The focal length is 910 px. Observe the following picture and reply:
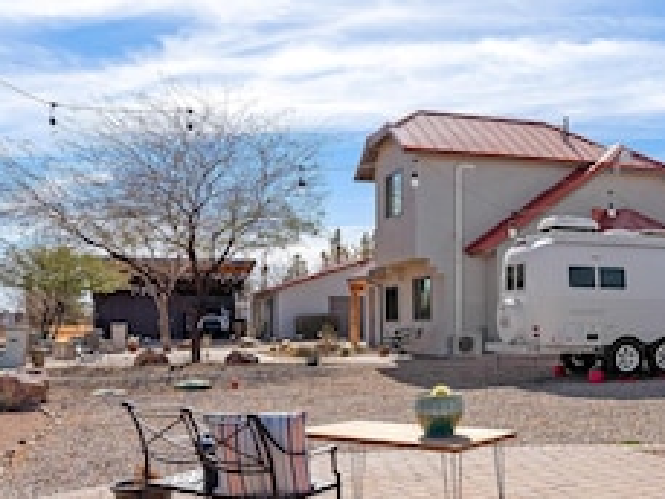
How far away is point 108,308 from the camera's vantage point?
4819 cm

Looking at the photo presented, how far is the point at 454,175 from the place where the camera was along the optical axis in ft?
74.9

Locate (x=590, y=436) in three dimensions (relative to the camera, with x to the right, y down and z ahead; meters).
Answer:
(2.94, 2.13, 9.85)

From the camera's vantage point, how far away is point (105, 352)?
3360 centimetres

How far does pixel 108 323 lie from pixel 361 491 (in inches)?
1680

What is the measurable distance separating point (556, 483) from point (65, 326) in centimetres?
4710

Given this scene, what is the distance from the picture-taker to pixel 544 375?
18.5m

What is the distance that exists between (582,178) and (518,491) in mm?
16708

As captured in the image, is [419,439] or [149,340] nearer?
[419,439]

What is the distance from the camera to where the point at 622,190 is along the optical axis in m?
22.9

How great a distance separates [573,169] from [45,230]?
573 inches

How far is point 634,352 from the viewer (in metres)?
17.0

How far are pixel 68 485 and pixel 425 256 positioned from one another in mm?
15106

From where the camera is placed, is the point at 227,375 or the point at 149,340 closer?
the point at 227,375

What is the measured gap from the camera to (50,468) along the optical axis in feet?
30.1

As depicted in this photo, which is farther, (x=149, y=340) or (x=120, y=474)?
(x=149, y=340)

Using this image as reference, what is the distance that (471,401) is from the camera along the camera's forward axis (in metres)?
13.9

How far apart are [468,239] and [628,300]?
21.0 ft

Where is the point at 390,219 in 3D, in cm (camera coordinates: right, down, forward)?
(166, -77, 2463)

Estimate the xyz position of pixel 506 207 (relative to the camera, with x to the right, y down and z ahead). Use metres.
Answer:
(4.56, -1.07, 23.23)

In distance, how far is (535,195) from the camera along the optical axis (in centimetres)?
2355

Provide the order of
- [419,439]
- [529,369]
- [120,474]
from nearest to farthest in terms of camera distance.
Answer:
[419,439] < [120,474] < [529,369]

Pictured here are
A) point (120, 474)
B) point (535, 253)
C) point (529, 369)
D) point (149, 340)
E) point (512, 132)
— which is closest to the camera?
point (120, 474)
